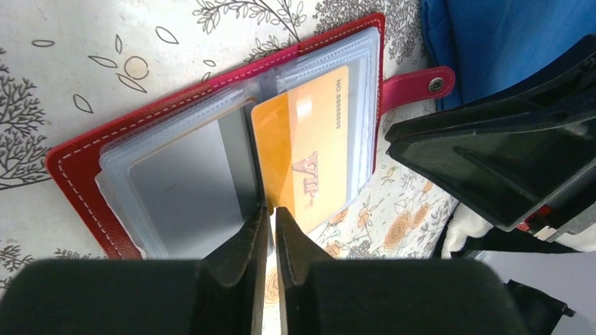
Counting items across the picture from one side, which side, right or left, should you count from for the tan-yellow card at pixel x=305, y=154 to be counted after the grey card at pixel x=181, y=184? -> left
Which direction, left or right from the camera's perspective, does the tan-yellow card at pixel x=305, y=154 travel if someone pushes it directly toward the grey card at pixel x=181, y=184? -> left
